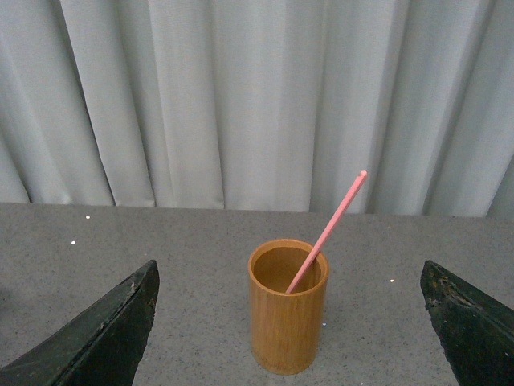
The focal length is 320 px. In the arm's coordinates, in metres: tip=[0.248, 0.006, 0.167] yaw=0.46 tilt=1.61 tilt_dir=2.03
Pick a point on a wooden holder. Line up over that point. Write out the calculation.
Wooden holder: at (286, 321)
Going straight down, the gripper lands: below the picture
Offset right in the picture ≈ 0.013 m
Offset up in the picture ≈ 0.133 m
Picture right, in the arm's axes = (cos(yaw), sin(yaw)) = (cos(0.46), sin(0.46)) = (0.896, 0.444)
Picture up, in the arm's axes = (-sin(yaw), cos(yaw)) = (-0.444, 0.896)
Move = offset right * picture right + offset up * picture up = 0.013 * (0.896, 0.444) + 0.133 * (-0.444, 0.896) = (-0.047, 0.125) m
New position = tip + move = (0.248, 0.006) + (-0.047, 0.125) = (0.201, 0.131) m
Length of the move = sqrt((-0.047)^2 + 0.125^2) = 0.134 m
Already lined up (within 0.02 m)? 0.134 >= 0.02, so no
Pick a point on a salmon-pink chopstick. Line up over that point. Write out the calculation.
Salmon-pink chopstick: at (356, 186)
Going straight down, the gripper lands: below the picture
Offset right in the picture ≈ 0.086 m
Offset up in the picture ≈ 0.202 m
Picture right, in the arm's axes = (cos(yaw), sin(yaw)) = (cos(0.46), sin(0.46)) = (0.896, 0.444)
Picture up, in the arm's axes = (-sin(yaw), cos(yaw)) = (-0.444, 0.896)
Move = offset right * picture right + offset up * picture up = 0.086 * (0.896, 0.444) + 0.202 * (-0.444, 0.896) = (-0.013, 0.219) m
New position = tip + move = (0.248, 0.006) + (-0.013, 0.219) = (0.235, 0.225) m
Length of the move = sqrt((-0.013)^2 + 0.219^2) = 0.219 m
Already lined up (within 0.02 m)? 0.219 >= 0.02, so no
